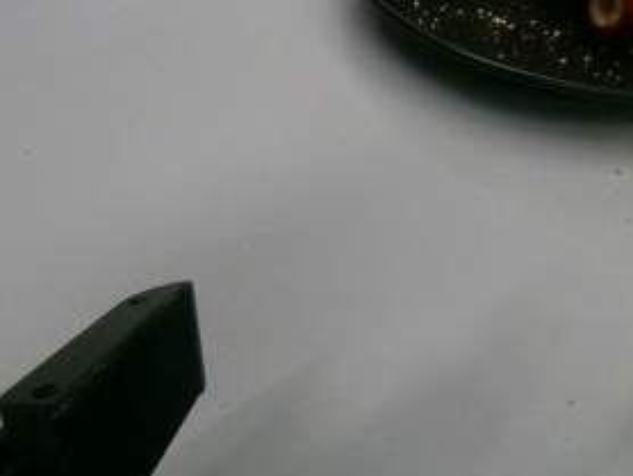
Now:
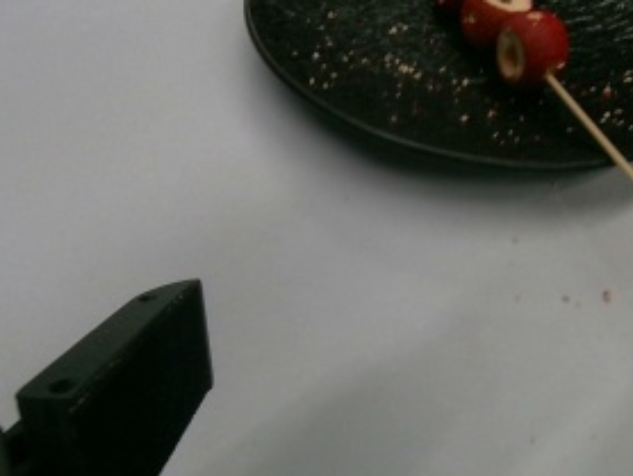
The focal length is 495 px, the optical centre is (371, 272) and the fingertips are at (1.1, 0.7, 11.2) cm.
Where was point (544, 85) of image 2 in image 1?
out of view
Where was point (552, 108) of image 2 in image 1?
out of view
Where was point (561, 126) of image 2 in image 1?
out of view
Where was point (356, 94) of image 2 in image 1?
[458, 36]
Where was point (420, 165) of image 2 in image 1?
[517, 106]
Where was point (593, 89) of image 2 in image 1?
out of view
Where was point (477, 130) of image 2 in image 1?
[577, 70]
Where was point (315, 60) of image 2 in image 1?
[416, 7]
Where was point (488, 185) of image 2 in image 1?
[585, 125]
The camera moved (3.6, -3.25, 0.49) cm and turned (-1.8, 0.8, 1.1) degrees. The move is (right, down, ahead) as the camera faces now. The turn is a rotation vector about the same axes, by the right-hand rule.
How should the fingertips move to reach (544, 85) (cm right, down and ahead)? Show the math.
Match in image 1: out of view, so can't triangulate
Depth by eye ≈ 19.9 cm
Right of the camera = (x - centre x) * depth / focal length = (544 - 371) * 19.9 / 495 = 7.0 cm
Down from the camera = (y - centre y) * depth / focal length = (85 - 272) * 19.9 / 495 = -7.5 cm
Offset = (right, down, depth) - fingertips = (7.0, -7.5, 19.9) - (1.1, 0.7, 11.2) = (5.9, -8.2, 8.7) cm
Between the fingers? no
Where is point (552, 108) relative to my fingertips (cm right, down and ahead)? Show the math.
Match in image 1: out of view, so can't triangulate
Depth by eye ≈ 19.6 cm
Right of the camera = (x - centre x) * depth / focal length = (552 - 371) * 19.6 / 495 = 7.2 cm
Down from the camera = (y - centre y) * depth / focal length = (108 - 272) * 19.6 / 495 = -6.5 cm
Offset = (right, down, depth) - fingertips = (7.2, -6.5, 19.6) - (1.1, 0.7, 11.2) = (6.1, -7.2, 8.4) cm
Between the fingers? no
